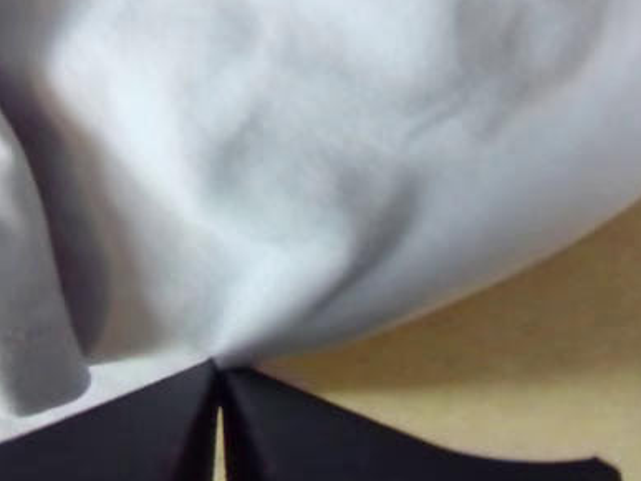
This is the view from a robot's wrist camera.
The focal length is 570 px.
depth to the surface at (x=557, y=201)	8.4 centimetres
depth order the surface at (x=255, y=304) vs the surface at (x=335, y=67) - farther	the surface at (x=255, y=304)
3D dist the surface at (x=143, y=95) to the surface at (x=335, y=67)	2.9 centimetres
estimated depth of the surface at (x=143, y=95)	8.1 centimetres
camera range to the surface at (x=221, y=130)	8.1 centimetres
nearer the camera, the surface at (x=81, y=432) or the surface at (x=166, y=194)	the surface at (x=81, y=432)
